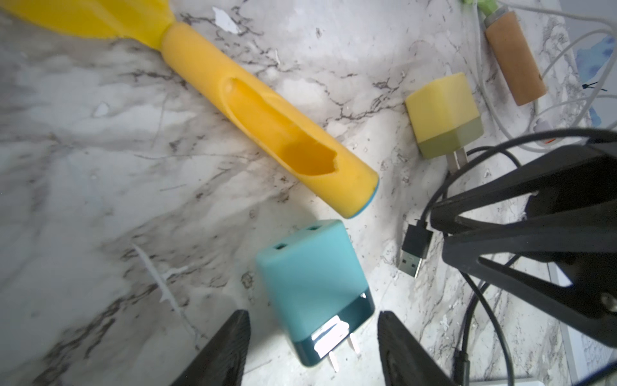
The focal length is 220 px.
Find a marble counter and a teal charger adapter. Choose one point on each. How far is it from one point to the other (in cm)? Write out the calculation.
Marble counter: at (100, 167), depth ≈ 8.3 cm
Teal charger adapter: at (312, 284), depth ≈ 8.8 cm
Offset in the image plane ≈ 9.2 cm
Depth offset = 8.8 - 8.3 = 0.5 cm
Straight-line distance = √(offset in the image plane² + depth offset²) = √(9.2² + 0.5²) = 9.2 cm
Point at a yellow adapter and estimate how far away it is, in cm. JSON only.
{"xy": [442, 113], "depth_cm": 13.9}
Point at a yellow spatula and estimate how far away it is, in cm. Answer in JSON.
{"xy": [267, 117], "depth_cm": 9.1}
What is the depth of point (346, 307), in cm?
9.3
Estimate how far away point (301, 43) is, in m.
0.125
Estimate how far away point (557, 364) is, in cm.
23.6
